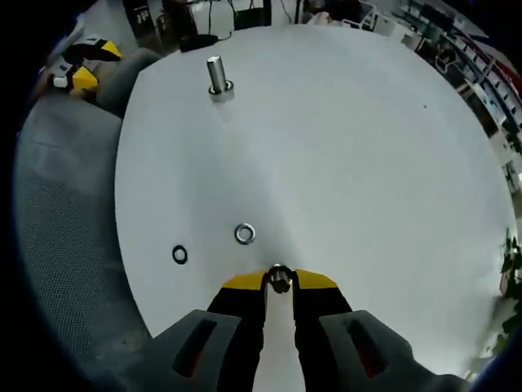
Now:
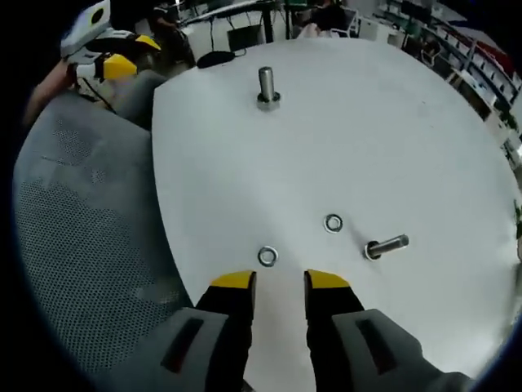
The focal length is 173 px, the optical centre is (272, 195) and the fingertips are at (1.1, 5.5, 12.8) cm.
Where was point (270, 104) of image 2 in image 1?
[221, 95]
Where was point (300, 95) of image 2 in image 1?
[261, 84]
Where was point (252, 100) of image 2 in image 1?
[207, 89]
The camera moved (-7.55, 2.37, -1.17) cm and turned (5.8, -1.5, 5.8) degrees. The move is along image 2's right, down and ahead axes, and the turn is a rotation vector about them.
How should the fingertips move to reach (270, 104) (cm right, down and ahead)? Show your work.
In image 1: (221, 95)
Lens distortion: too large to triangulate
Estimated depth ≈ 22.9 cm
Right of the camera ≈ -0.3 cm
Down from the camera ≈ -13.2 cm
Offset = (right, down, depth) - fingertips = (-0.3, -13.2, 22.9) - (1.1, 5.5, 12.8) = (-1.4, -18.7, 10.1) cm
Would the fingertips close on that exact spot? no
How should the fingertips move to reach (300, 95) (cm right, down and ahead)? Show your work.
In image 1: (261, 84)
Lens distortion: too large to triangulate
Estimated depth ≈ 25.5 cm
Right of the camera ≈ 4.8 cm
Down from the camera ≈ -16.9 cm
Offset = (right, down, depth) - fingertips = (4.8, -16.9, 25.5) - (1.1, 5.5, 12.8) = (3.7, -22.4, 12.7) cm
Would the fingertips close on that exact spot? no
